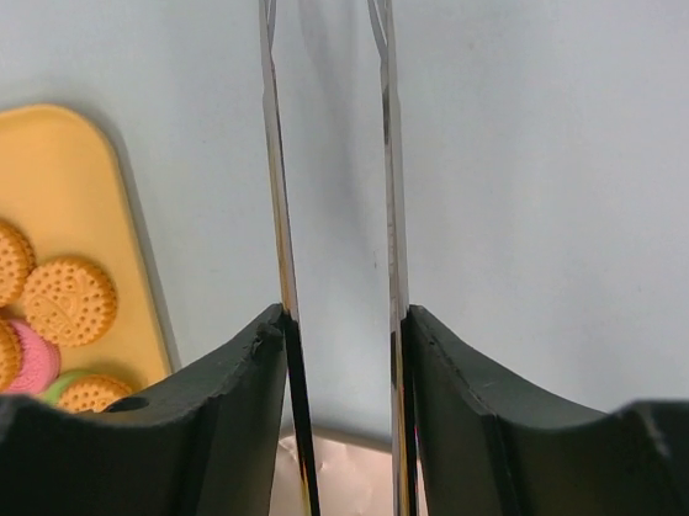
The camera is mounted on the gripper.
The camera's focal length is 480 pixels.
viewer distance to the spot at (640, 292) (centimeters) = 23
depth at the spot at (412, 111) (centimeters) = 23
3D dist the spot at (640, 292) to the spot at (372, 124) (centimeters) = 16
